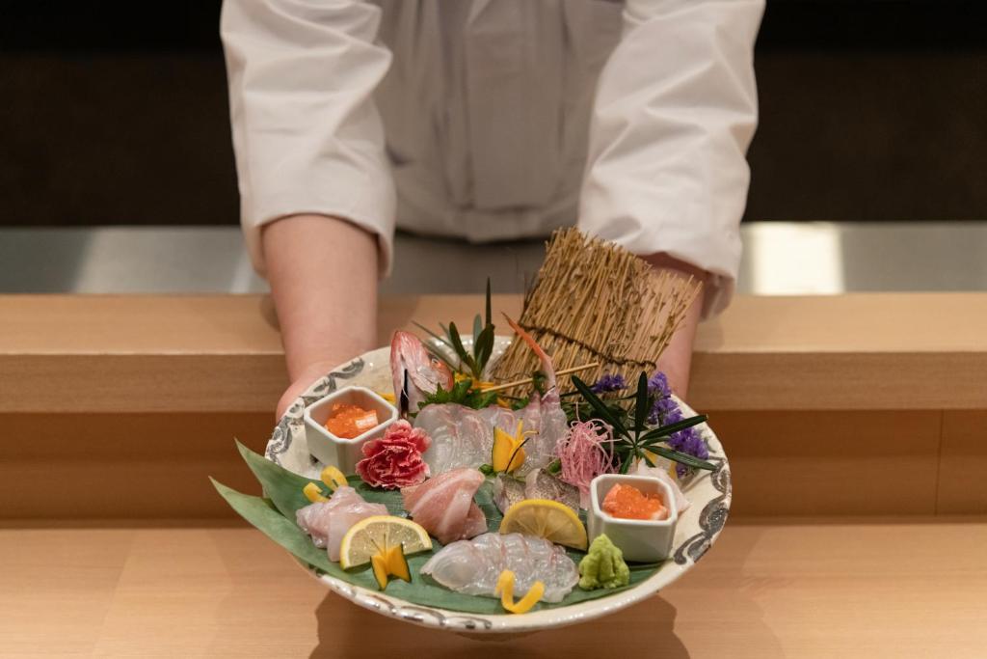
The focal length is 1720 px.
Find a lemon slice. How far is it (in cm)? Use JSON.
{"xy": [380, 538], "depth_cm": 112.6}
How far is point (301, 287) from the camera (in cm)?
138.0
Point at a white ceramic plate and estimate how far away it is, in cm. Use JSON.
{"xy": [676, 566], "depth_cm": 111.8}
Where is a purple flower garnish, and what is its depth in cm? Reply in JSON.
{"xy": [671, 416], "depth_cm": 122.0}
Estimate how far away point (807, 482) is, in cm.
148.6
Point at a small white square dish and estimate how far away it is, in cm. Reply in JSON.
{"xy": [340, 445], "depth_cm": 119.0}
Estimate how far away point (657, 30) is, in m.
1.456
